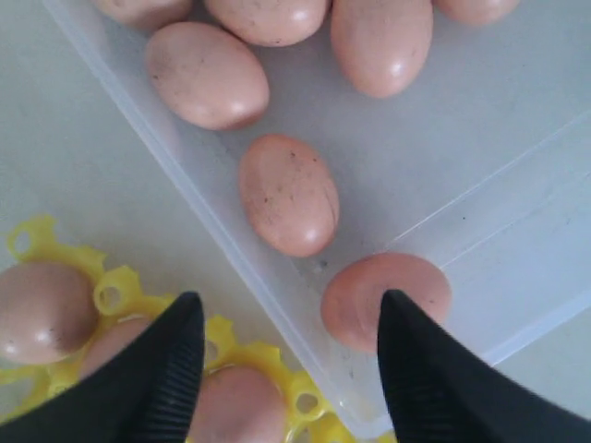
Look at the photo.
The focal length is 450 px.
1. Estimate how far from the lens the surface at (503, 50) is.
Approximately 22.4cm.
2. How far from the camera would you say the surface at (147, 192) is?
Approximately 24.3cm.
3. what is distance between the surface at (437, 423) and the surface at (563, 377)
Approximately 19.9cm.
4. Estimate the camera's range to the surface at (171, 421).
Approximately 9.4cm.
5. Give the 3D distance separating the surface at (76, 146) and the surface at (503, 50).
Approximately 22.3cm.
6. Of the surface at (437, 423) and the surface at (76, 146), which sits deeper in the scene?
The surface at (76, 146).
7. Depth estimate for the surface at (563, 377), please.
Approximately 23.5cm.
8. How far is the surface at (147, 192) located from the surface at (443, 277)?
Approximately 15.5cm.
